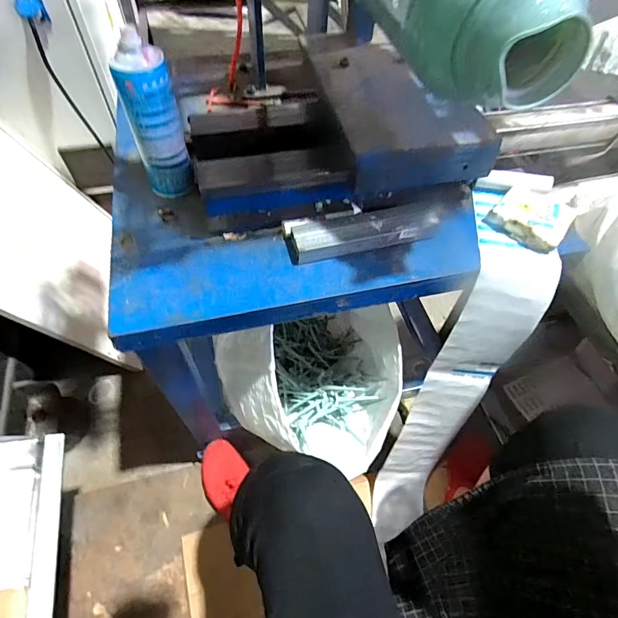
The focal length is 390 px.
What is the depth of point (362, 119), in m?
0.534
